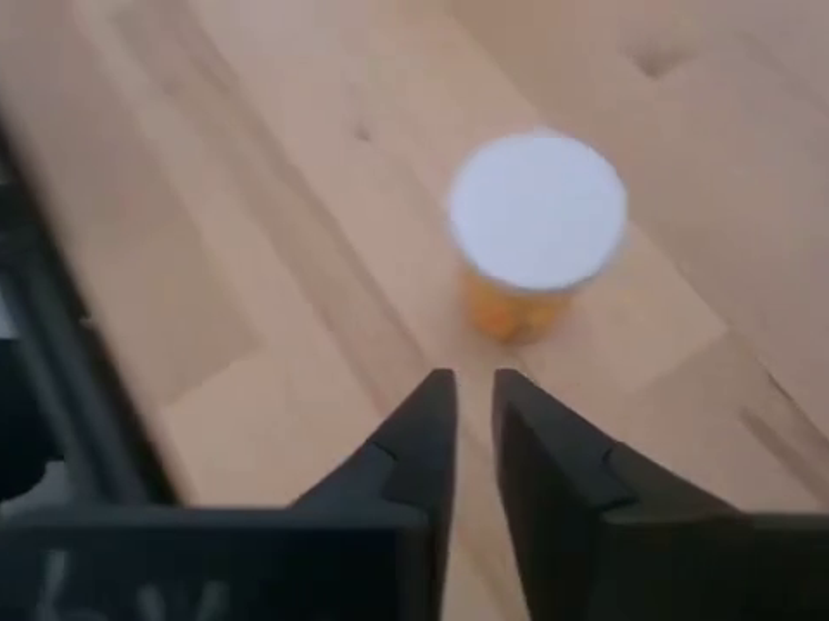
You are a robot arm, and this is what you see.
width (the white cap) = 43 mm
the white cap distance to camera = 142 mm
